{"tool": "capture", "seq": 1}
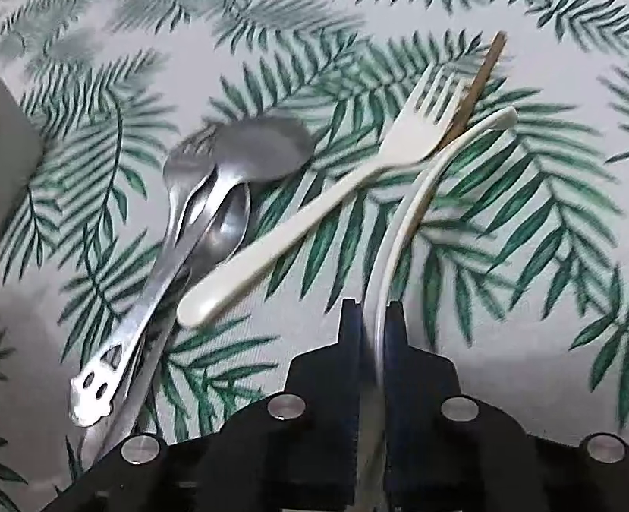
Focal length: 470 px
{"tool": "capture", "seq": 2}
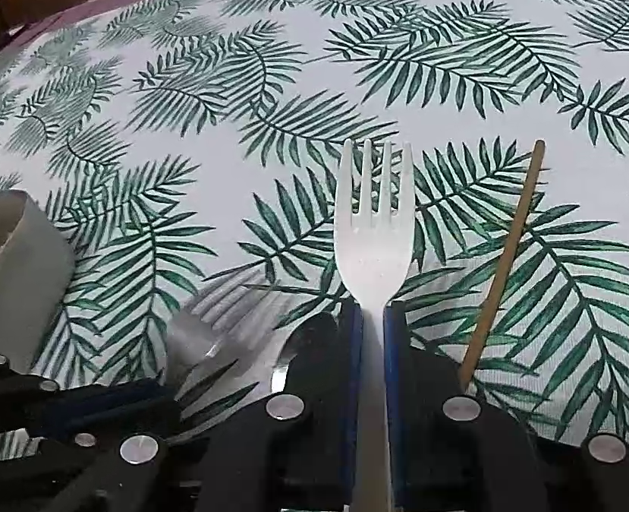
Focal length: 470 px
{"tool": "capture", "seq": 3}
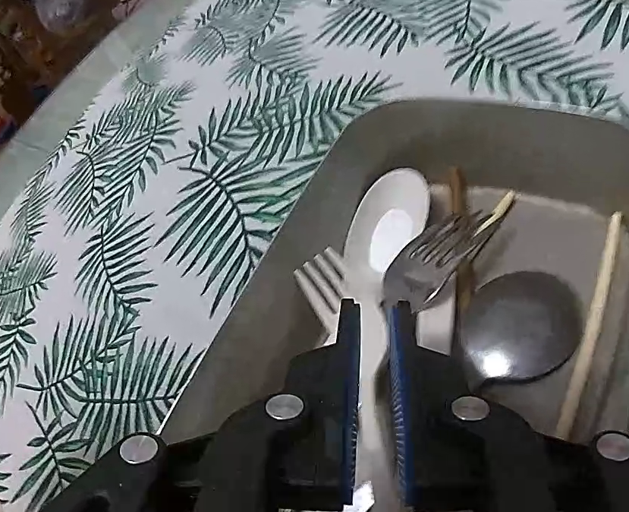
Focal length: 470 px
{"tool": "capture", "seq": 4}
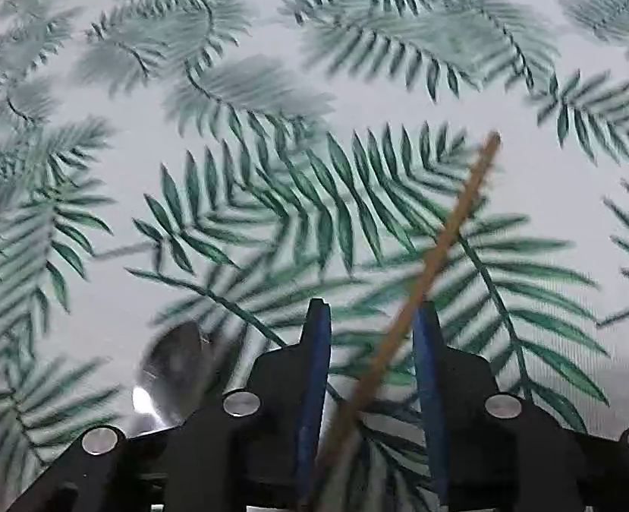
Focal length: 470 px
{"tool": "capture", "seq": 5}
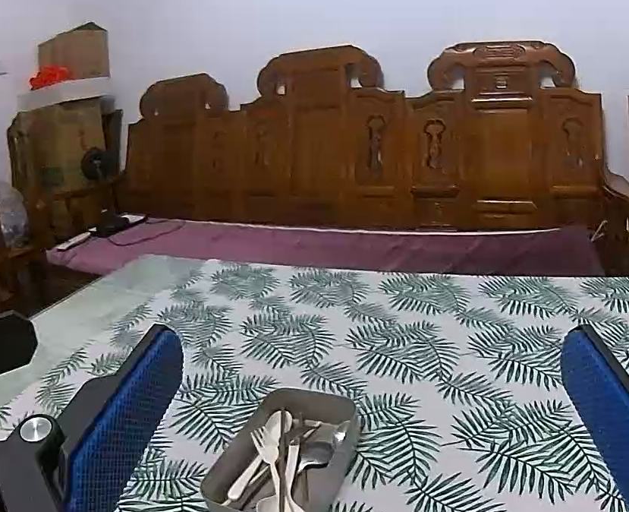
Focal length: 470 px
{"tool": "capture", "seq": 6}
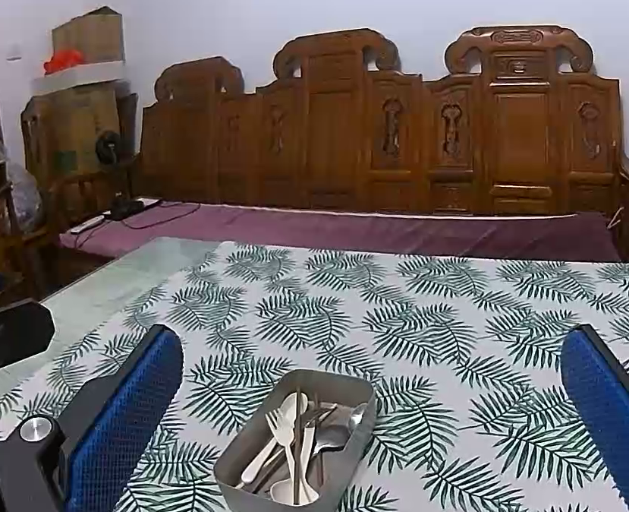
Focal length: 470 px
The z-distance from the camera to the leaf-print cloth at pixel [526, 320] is 28.3 inches.
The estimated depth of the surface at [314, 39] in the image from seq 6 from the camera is 67.0 inches.
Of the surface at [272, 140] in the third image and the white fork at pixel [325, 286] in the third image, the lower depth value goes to the white fork at pixel [325, 286] in the third image.
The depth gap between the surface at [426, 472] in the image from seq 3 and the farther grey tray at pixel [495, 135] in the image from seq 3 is 3.9 inches.
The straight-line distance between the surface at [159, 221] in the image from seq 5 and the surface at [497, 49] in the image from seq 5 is 63.9 inches.
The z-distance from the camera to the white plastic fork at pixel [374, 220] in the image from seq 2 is 5.7 inches.
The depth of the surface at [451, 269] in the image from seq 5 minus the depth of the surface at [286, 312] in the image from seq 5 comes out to 14.1 inches.
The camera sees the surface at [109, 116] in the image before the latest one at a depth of 89.3 inches.
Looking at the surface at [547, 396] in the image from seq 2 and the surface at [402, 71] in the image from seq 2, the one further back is the surface at [402, 71] in the image from seq 2.
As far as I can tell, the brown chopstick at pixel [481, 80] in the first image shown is 8.2 inches from the camera.
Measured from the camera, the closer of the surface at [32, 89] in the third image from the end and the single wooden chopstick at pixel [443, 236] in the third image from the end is the single wooden chopstick at pixel [443, 236] in the third image from the end.
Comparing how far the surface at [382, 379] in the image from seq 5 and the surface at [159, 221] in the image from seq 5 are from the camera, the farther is the surface at [159, 221] in the image from seq 5.
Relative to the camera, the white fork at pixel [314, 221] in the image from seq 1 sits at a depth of 7.1 inches.
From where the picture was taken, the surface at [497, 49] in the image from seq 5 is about 55.9 inches away.
